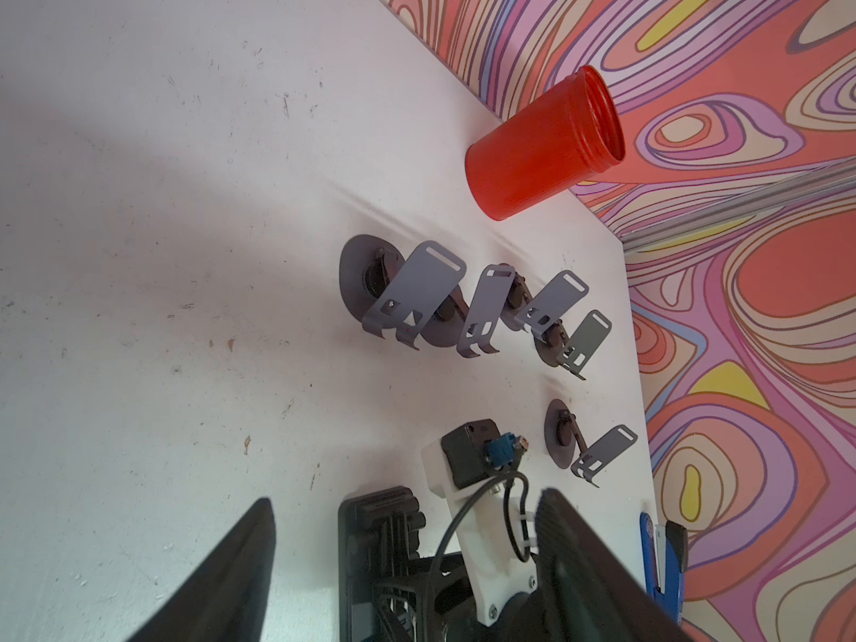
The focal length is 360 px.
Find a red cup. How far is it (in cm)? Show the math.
Pixel: (558, 143)
Edge pixels: (523, 109), (564, 189)
Size in the image = √((564 − 523)² + (189 − 109)²) = 90 px
True size ≈ 9.8 cm
Depth = focal length × true size ÷ size in the image = 360 × 9.8 ÷ 90 = 39.2 cm
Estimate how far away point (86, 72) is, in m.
0.221
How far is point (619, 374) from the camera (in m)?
0.679
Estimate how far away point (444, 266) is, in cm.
28.7
